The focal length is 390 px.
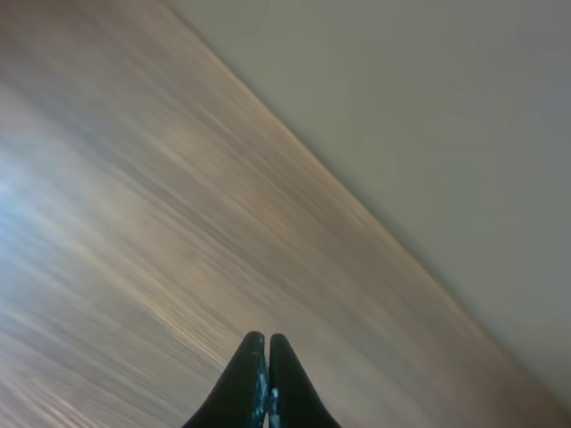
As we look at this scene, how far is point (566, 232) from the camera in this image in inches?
22.70

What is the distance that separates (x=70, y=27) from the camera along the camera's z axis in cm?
50.3

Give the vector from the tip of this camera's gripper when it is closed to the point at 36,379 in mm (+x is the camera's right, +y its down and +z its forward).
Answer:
(-253, 138, 290)

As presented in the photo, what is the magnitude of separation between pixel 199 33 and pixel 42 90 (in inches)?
10.29

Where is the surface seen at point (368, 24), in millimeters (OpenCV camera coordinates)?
(104, -239, 488)

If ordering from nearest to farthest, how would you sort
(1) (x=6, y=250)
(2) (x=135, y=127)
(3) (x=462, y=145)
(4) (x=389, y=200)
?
1. (1) (x=6, y=250)
2. (2) (x=135, y=127)
3. (3) (x=462, y=145)
4. (4) (x=389, y=200)

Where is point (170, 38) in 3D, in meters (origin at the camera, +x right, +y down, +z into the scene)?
(-0.176, -0.269, 0.584)

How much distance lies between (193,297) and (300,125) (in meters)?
0.342

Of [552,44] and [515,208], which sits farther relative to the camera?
[515,208]

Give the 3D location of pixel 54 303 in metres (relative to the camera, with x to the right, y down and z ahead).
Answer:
(-0.254, 0.099, 0.411)

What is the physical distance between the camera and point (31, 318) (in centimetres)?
39.7

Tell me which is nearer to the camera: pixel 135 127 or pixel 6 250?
pixel 6 250

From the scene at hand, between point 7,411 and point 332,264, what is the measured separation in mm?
461

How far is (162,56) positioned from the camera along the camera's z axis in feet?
1.864

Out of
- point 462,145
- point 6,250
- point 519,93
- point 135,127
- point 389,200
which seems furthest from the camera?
point 389,200

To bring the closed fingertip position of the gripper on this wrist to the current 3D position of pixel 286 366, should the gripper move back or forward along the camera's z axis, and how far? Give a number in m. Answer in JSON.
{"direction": "back", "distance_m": 0.022}

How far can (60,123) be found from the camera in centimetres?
46.4

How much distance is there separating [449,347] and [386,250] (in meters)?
0.230

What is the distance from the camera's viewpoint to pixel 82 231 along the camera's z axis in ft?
1.466

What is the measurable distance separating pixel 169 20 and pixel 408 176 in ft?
1.487

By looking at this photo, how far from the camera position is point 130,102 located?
1.711 feet

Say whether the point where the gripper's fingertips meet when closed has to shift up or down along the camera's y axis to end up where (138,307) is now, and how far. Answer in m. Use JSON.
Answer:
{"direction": "down", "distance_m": 0.079}

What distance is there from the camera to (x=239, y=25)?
57.3 centimetres

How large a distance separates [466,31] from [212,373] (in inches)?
20.15

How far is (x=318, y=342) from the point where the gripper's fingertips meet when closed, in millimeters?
520

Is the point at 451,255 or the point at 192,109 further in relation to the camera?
the point at 451,255

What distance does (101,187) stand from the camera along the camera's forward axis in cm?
47.2
